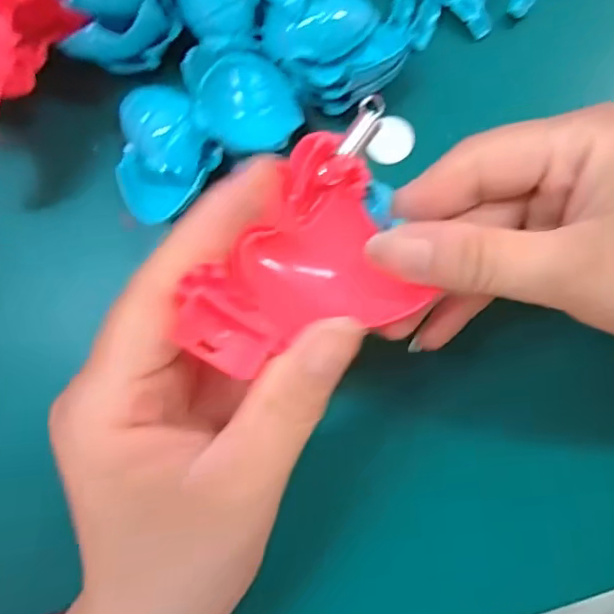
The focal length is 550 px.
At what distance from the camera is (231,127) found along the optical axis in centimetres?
22.4

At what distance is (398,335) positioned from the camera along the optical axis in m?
0.176

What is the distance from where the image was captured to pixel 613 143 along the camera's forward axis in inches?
5.29

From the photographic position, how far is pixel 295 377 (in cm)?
14.0

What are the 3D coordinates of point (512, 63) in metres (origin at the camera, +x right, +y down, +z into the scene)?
(0.104, -0.122, 0.254)

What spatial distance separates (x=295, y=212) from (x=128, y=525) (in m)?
0.094

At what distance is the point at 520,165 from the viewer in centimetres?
14.5

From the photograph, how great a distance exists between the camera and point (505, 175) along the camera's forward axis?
0.484 ft

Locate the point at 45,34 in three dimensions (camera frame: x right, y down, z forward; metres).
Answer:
(-0.096, -0.105, 0.230)

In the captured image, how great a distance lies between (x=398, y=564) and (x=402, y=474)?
36 millimetres

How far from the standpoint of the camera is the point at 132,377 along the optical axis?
0.150m

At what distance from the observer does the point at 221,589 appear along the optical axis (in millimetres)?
165

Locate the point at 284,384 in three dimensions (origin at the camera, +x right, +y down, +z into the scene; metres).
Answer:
(-0.004, 0.019, 0.139)

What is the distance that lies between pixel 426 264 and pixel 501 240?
0.021 meters

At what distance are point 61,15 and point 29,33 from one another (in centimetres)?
1.6

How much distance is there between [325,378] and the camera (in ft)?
0.469

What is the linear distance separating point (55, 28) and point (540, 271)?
0.209m
